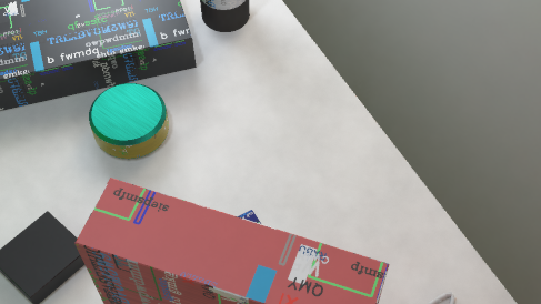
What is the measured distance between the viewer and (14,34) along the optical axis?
0.94 metres

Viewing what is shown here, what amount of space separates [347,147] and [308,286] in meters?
0.42

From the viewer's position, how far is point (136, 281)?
1.806 feet

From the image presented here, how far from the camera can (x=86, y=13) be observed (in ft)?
3.15

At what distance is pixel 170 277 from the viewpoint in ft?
1.72

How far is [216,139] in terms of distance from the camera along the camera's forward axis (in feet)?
3.04

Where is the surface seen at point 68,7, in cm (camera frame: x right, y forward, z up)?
(-23.4, 96.4, 16.8)

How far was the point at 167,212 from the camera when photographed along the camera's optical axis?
0.54 metres

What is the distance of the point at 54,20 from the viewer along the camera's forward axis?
0.95 m

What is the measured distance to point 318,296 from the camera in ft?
1.67

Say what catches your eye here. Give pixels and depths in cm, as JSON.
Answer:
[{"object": "box", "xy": [47, 24], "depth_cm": 94.9}, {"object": "can", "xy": [129, 120], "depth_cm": 89.8}]

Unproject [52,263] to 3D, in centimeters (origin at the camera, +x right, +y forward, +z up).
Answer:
(-21.8, 81.8, -11.2)
